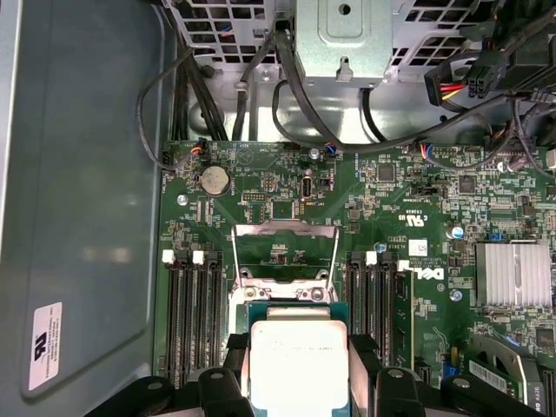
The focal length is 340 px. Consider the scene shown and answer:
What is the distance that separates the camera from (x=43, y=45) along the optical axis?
129 millimetres

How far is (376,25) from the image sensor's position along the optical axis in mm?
171

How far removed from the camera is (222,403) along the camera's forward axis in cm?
8.9

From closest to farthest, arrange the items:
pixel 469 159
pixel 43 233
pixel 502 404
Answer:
pixel 502 404
pixel 43 233
pixel 469 159

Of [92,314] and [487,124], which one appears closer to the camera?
[92,314]

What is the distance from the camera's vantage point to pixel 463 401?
95 mm

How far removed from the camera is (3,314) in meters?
0.113

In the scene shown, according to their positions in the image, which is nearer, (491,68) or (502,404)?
(502,404)

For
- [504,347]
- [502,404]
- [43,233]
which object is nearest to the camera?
[502,404]

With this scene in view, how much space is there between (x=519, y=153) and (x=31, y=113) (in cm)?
28.8

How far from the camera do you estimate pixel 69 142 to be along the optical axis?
147 mm

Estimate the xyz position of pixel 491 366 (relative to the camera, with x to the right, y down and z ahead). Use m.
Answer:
(0.119, 0.086, 0.189)

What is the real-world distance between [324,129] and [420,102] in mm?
108

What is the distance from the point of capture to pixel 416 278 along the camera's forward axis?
0.791ft

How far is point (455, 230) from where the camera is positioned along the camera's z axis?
235 millimetres

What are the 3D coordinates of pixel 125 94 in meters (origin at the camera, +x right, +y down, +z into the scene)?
(-0.089, -0.069, 0.199)

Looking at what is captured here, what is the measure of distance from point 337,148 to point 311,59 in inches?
2.79

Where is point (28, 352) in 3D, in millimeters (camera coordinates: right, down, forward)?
(-92, 52, 125)

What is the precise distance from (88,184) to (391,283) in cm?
19.3

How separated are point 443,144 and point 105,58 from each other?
0.225 m

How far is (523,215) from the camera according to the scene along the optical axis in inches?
9.53

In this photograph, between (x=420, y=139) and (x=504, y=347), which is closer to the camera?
(x=504, y=347)

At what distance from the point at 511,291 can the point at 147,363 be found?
25.1 cm
